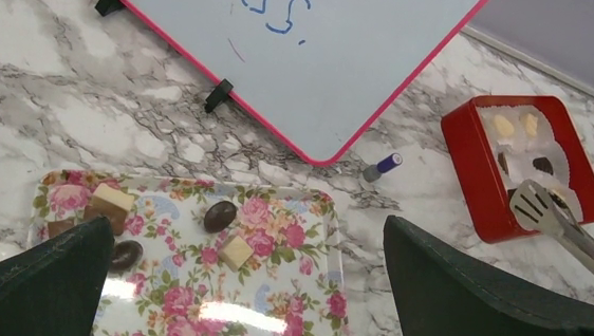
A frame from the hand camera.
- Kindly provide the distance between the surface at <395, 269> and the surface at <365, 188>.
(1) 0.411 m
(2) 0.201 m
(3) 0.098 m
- 1
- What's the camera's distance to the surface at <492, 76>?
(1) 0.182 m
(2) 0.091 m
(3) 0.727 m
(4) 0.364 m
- 3
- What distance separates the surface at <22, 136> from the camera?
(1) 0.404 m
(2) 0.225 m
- 1
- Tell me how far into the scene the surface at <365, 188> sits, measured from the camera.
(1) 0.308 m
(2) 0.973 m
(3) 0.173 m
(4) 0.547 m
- 4
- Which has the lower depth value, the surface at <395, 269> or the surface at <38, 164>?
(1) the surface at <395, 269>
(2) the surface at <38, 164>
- 1
